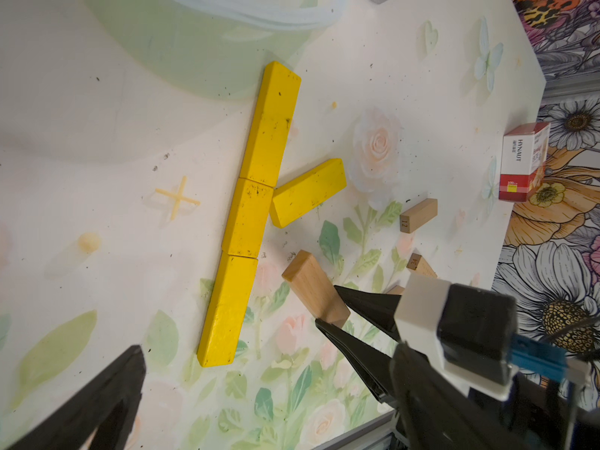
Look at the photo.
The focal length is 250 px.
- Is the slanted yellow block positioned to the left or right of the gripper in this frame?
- right
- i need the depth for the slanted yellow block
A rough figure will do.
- 24 cm
